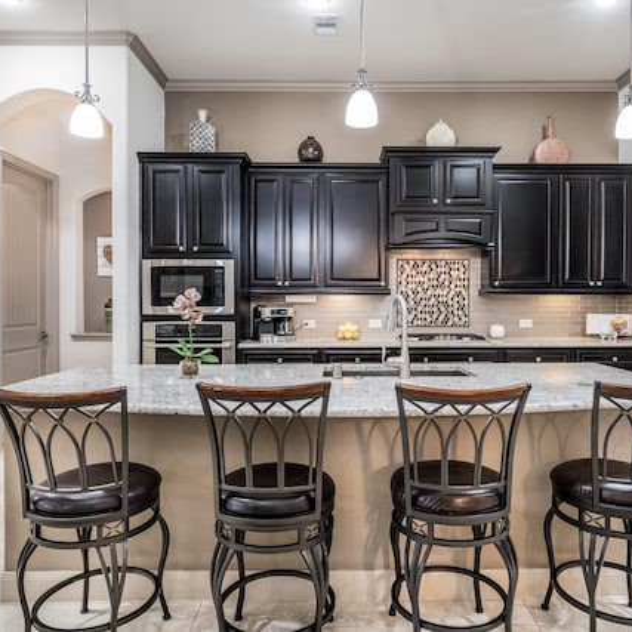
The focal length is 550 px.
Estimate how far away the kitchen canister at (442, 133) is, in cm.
499.6
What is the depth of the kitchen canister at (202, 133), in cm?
480.9
